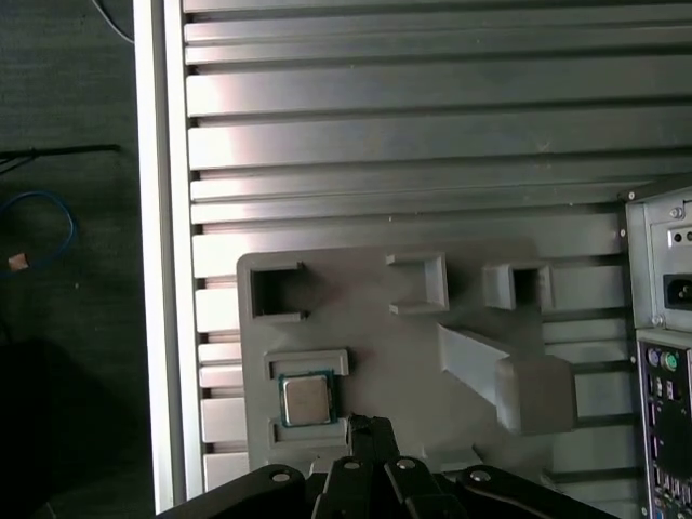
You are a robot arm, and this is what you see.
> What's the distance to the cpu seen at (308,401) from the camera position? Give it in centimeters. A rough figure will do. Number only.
29
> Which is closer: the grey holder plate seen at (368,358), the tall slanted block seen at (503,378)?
tall slanted block
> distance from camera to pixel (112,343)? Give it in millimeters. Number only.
1150
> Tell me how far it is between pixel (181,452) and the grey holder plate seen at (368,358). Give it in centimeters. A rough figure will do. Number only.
15
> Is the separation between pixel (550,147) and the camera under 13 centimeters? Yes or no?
No.
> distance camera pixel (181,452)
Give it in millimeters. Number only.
310
